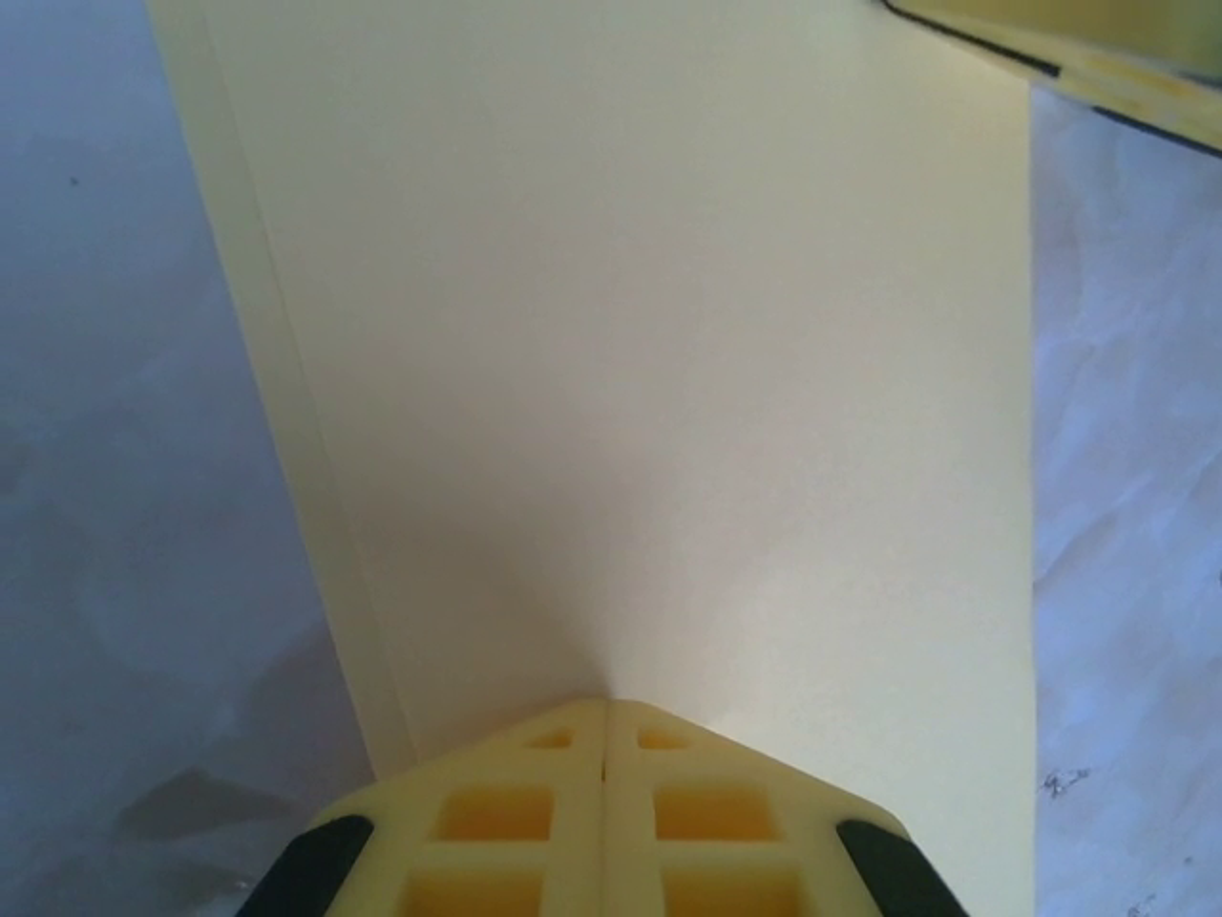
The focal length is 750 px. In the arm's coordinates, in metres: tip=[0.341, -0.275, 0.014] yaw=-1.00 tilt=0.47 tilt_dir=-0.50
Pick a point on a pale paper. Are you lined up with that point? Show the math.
Pale paper: pixel (652, 346)
Spot straight below the gripper: (603, 737)
Offset right in the image: about 0.005 m
Offset up in the image: about 0.048 m
Image right, in the arm's axes = (cos(yaw), sin(yaw)) = (cos(-1.00), sin(-1.00)) = (0.540, -0.841)
Image up, in the arm's axes = (-sin(yaw), cos(yaw)) = (0.841, 0.540)
Move = offset right * image right + offset up * image up = 0.005 * (0.540, -0.841) + 0.048 * (0.841, 0.540) = (0.043, 0.022) m
New position = tip + move = (0.341, -0.275) + (0.043, 0.022) = (0.384, -0.253) m
Length of the move = sqrt(0.043^2 + 0.022^2) = 0.048 m
Lined up (within 0.02 m)? 0.048 >= 0.02, so no
